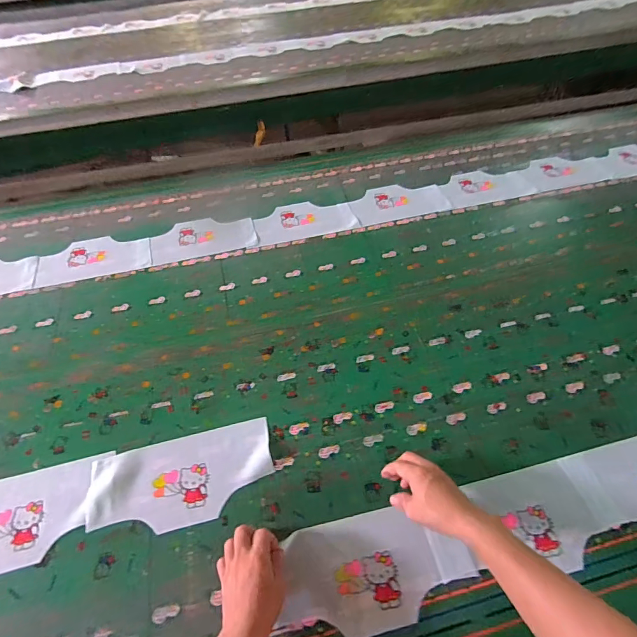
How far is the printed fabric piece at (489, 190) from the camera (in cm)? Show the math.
Opposite edges: (445, 195), (527, 179)
Real size ~ 22.5 cm
Size in the image = sqrt((527 - 445)**2 + (195 - 179)**2) = 84 px
Focal length ~ 400 px
Distance = focal length * real size / size in the image = 400 * 22.5 / 84 = 107.1 cm
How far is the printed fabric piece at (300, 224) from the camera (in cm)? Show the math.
Opposite edges: (255, 230), (352, 212)
Real size ~ 25.0 cm
Size in the image = sqrt((352 - 255)**2 + (230 - 212)**2) = 99 px
Distance = focal length * real size / size in the image = 400 * 25.0 / 99 = 101.0 cm
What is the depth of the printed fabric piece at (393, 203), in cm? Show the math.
Opposite edges: (352, 212), (443, 194)
Real size ~ 24.3 cm
Size in the image = sqrt((443 - 352)**2 + (212 - 194)**2) = 93 px
Distance = focal length * real size / size in the image = 400 * 24.3 / 93 = 104.5 cm
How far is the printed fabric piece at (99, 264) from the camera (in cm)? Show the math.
Opposite edges: (37, 269), (150, 248)
Real size ~ 27.4 cm
Size in the image = sqrt((150 - 37)**2 + (269 - 248)**2) = 115 px
Distance = focal length * real size / size in the image = 400 * 27.4 / 115 = 95.3 cm
